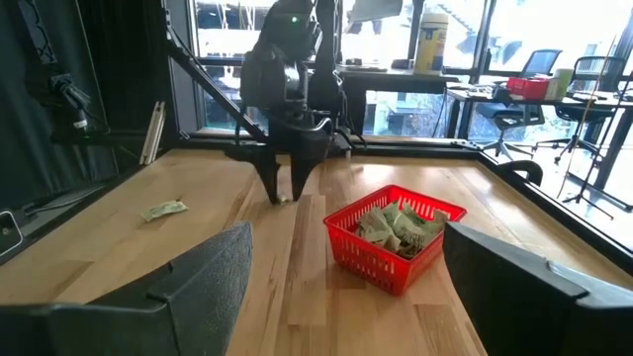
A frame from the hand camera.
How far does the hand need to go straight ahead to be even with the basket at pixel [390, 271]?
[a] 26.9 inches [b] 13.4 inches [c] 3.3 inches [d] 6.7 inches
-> [d] 6.7 inches
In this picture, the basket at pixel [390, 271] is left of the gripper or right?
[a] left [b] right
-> [b] right
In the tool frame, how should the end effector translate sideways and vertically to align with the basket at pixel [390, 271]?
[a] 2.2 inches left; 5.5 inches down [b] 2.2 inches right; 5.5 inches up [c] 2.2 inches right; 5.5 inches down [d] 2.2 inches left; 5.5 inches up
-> [c] 2.2 inches right; 5.5 inches down
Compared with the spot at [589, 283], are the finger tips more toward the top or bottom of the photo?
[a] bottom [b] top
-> [b] top
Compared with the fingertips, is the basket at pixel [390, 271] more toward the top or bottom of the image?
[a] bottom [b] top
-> [a] bottom
